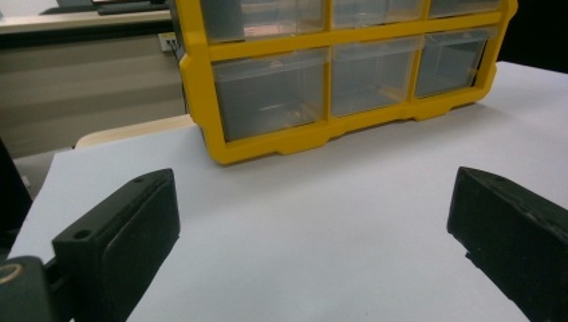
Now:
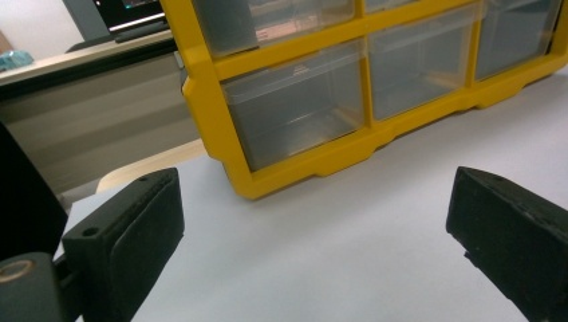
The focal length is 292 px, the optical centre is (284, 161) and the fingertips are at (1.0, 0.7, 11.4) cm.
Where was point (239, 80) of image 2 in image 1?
[227, 64]
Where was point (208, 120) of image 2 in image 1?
[197, 91]
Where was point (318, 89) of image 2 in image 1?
[289, 83]
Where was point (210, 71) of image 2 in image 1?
[205, 53]
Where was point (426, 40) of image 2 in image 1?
[378, 59]
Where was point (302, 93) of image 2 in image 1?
[275, 83]
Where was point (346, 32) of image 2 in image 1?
[316, 41]
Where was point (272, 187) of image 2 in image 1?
[241, 156]
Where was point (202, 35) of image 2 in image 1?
[203, 22]
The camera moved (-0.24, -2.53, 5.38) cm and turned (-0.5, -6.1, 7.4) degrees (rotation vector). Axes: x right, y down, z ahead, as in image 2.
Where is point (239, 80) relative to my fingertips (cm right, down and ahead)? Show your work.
Same point in image 1: (227, 64)
Lens distortion: small, but the parallax is too slight for a reliable depth
Depth by eye ~ 20.3 cm
Right of the camera = (x - centre x) * depth / focal length = (239 - 284) * 20.3 / 292 = -3.1 cm
Down from the camera = (y - centre y) * depth / focal length = (80 - 161) * 20.3 / 292 = -5.6 cm
From the fingertips = (right, down, depth) - fingertips = (-3.1, -5.6, 20.3) - (1.0, 0.7, 11.4) = (-4.1, -6.3, 8.9) cm
Would closing now pinch that exact spot? no
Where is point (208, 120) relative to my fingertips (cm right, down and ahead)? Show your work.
Same point in image 1: (197, 91)
Lens distortion: small
Corrected for the turn = (197, 91) rotated by (0.5, 6.1, -7.4) degrees = (222, 100)
Parallax in y = 100 - 120 = -20 px
Pixels from centre = 100 - 161 = -61 px
Depth = (focal length * move down - pixels from centre * move ahead) / parallax = (292 * (-2.53) - (-61) * 5.38) / (-20) = (-738.76 - (-328.18)) / (-20) = -410.58 / (-20) = 20.5 cm
Right of the camera = (x - centre x) * depth / focal length = (208 - 284) * 20.5 / 292 = -5.3 cm
Down from the camera = (y - centre y) * depth / focal length = (120 - 161) * 20.5 / 292 = -2.9 cm
From the fingertips = (right, down, depth) - fingertips = (-5.3, -2.9, 20.5) - (1.0, 0.7, 11.4) = (-6.3, -3.6, 9.1) cm
Would closing now pinch that exact spot? no
